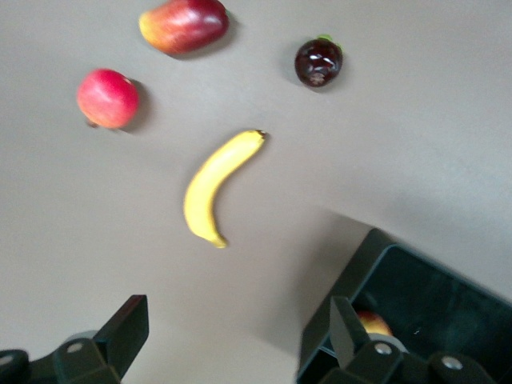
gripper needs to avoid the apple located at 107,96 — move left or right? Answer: right
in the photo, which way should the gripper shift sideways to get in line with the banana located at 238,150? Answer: left
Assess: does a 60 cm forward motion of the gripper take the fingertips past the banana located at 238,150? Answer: yes
